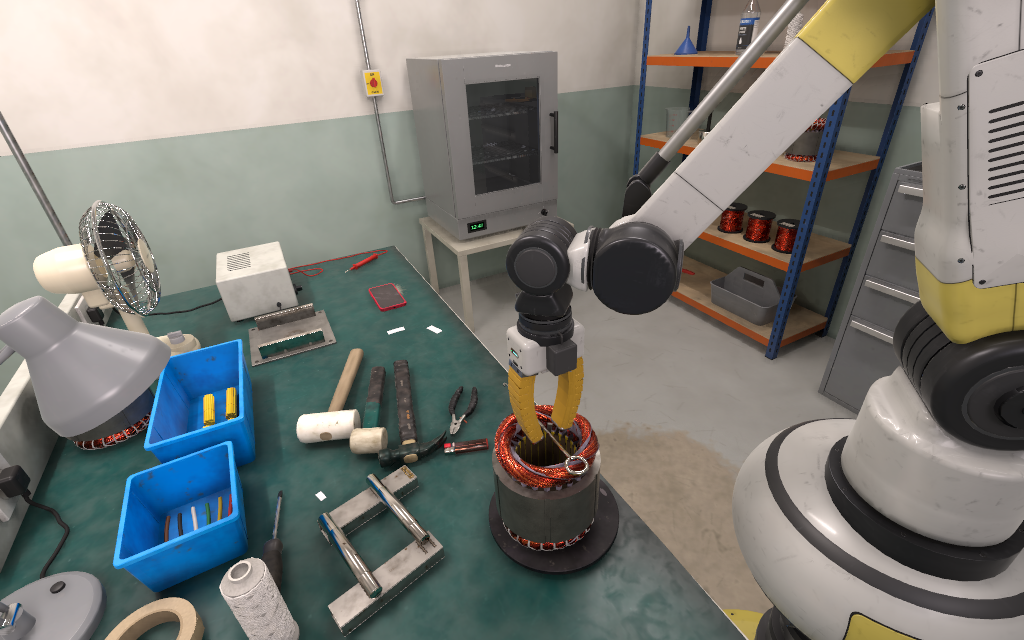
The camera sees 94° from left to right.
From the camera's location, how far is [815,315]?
8.184ft

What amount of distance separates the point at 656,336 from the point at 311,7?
7.622 feet

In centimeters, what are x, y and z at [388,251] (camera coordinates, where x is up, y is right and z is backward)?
(25.2, -45.4, -177.7)

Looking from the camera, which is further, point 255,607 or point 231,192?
point 231,192

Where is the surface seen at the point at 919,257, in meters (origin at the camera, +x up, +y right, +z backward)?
(0.057, 0.373, -0.443)

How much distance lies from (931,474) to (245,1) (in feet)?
9.086

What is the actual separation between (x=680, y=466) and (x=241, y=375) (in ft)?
4.958

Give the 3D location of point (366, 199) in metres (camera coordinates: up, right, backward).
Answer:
(0.682, -0.824, -2.733)

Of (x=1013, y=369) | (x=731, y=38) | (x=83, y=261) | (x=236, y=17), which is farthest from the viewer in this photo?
(x=731, y=38)

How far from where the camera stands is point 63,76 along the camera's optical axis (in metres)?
1.966

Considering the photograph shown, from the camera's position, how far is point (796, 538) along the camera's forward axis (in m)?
0.558

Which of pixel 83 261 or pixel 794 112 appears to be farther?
pixel 83 261

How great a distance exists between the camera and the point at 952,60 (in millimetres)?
335

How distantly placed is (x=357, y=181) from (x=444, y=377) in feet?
6.371

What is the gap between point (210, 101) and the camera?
222.2 cm

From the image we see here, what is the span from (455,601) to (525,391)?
1.031 ft

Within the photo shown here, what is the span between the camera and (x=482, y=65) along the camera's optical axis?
7.152 feet

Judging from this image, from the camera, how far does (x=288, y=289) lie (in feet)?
4.538

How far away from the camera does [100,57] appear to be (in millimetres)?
1992

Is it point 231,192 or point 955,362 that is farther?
point 231,192

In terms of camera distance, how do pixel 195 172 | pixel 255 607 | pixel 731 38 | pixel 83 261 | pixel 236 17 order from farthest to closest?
pixel 731 38
pixel 195 172
pixel 236 17
pixel 83 261
pixel 255 607

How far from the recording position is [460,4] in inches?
99.76

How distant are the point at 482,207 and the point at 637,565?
2048 millimetres
